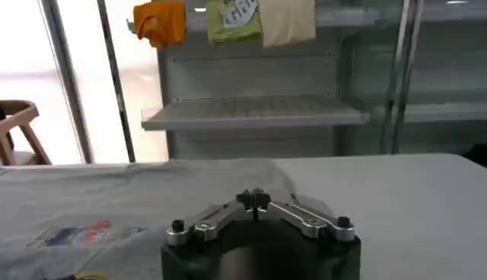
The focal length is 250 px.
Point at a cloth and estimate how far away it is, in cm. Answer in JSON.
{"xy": [288, 17], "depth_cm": 87.3}
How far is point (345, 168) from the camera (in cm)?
41.8
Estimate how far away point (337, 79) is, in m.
1.289
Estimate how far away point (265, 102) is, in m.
1.221
